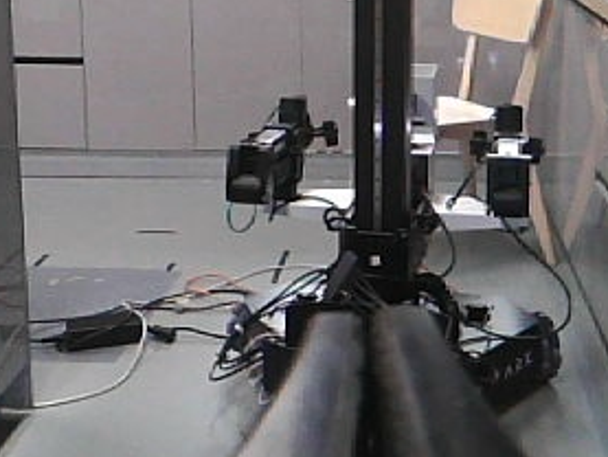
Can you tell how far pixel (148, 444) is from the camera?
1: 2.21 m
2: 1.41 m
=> 1
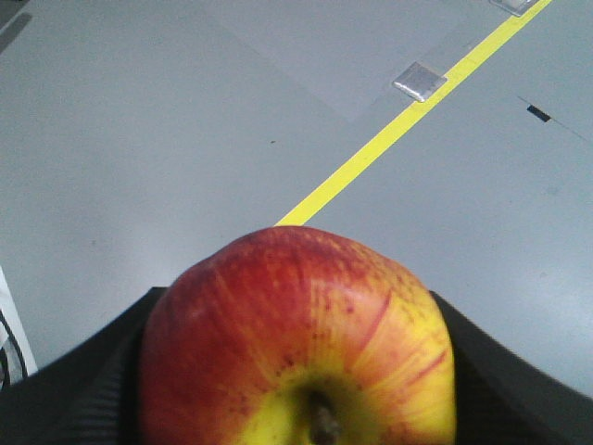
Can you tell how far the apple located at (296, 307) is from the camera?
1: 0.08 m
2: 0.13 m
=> 1
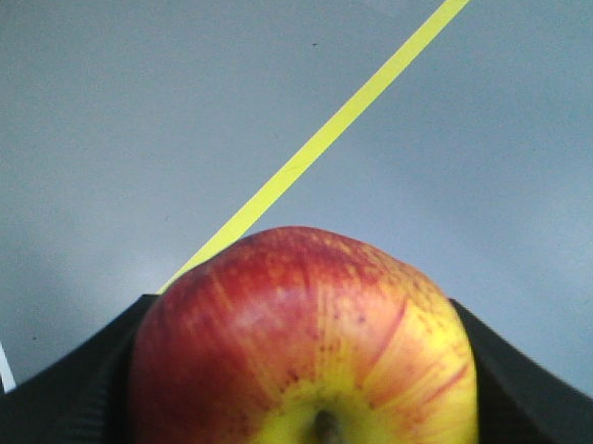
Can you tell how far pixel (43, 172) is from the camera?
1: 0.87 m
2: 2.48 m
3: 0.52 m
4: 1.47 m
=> 4
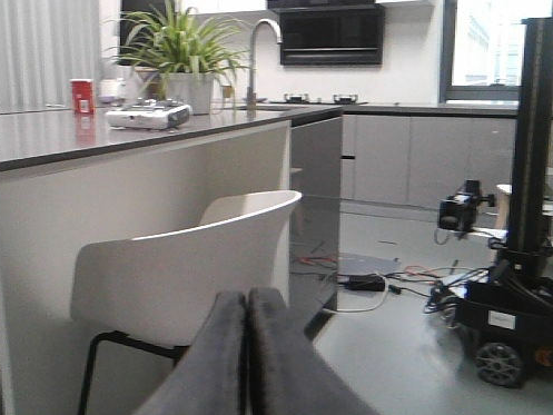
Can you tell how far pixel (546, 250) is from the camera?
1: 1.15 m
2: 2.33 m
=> 2
